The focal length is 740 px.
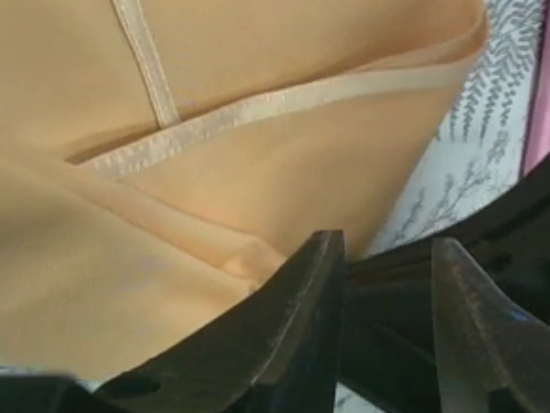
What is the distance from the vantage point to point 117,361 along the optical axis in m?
0.212

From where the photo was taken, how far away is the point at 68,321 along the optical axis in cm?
19.6

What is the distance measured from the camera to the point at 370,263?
0.794 feet

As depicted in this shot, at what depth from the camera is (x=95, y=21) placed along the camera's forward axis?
0.177 m

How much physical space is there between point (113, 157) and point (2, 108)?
0.032 m

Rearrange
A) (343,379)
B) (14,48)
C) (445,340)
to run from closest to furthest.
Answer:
(445,340)
(14,48)
(343,379)

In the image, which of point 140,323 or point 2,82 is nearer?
point 2,82

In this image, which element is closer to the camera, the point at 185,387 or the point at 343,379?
the point at 185,387

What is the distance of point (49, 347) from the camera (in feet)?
0.638

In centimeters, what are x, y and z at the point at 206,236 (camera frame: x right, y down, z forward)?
(-1.9, 0.9, 22.3)

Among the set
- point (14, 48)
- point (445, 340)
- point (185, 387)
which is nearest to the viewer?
point (185, 387)

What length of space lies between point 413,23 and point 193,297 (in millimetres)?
128

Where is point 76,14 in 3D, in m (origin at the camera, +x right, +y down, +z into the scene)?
(-0.044, -0.044, 0.173)

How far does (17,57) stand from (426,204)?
0.201 metres

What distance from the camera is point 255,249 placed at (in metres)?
0.240

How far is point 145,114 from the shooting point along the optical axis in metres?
0.196

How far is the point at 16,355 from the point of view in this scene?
0.189m

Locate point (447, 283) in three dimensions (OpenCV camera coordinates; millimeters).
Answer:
(28, 12, 117)

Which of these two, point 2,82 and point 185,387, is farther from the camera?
point 2,82

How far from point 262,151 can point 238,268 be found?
37 mm

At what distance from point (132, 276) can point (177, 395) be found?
0.438ft

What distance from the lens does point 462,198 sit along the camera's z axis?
0.348m

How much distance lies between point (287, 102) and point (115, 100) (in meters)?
0.062
